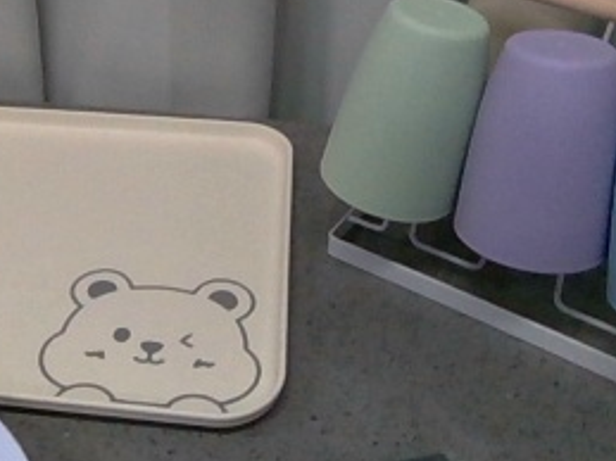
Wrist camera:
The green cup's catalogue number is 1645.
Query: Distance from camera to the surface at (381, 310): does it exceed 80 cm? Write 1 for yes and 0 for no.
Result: 0
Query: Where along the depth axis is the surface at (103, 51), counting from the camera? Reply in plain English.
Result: Approximately 68.9 cm.
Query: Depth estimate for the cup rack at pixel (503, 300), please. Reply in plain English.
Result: It's roughly 56.2 cm from the lens.
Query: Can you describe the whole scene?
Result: A cream tray with a winking bear drawn on it lies on a dark grey speckled surface. To its right, green and purple cups hang upside down on a rack with a pale base. Behind them is a grey backdrop.
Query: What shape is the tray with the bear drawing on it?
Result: The visible part looks rectangular with rounded corners.
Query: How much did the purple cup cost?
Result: I can't tell the purple cup's price from the photo.
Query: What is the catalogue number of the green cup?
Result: It is 1645.
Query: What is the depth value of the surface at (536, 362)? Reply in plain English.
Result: It's roughly 53.9 cm from the lens.
